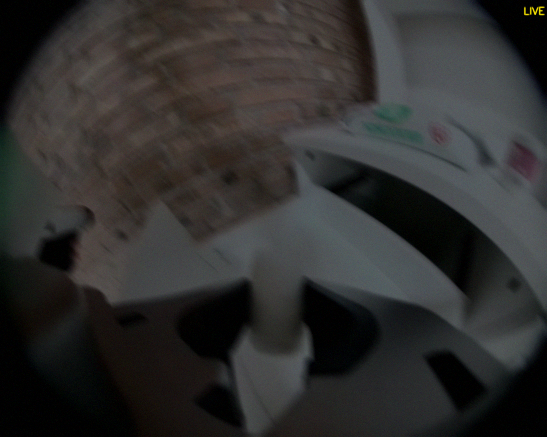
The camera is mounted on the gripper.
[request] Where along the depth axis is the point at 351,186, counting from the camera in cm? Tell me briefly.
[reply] 37.4 cm, roughly.
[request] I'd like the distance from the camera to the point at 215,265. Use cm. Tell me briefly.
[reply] Approximately 26.3 cm.
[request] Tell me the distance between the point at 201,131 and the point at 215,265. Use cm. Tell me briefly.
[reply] Just about 30.9 cm.
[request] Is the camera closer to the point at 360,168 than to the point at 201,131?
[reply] No.
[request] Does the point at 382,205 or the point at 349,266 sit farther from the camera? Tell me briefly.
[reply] The point at 382,205, by depth.
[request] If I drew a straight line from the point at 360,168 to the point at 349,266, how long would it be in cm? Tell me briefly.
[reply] I get 31.1 cm.
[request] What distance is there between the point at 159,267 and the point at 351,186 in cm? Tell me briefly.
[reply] About 49.0 cm.
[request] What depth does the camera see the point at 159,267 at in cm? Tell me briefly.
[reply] About 12.3 cm.
